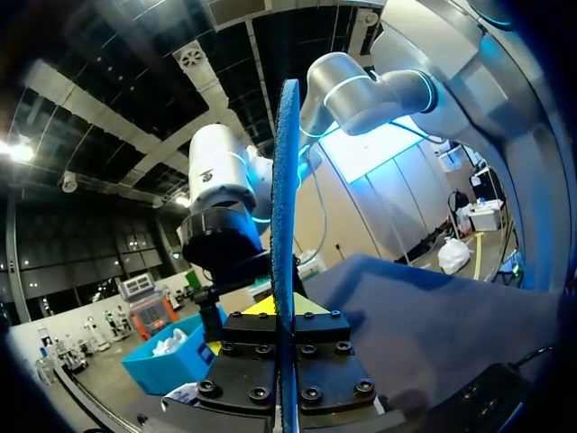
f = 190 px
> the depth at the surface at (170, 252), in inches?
290.6
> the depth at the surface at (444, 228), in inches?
76.1
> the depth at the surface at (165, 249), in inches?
285.9
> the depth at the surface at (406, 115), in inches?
13.0
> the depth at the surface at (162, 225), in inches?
297.5
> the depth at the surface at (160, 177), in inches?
239.5
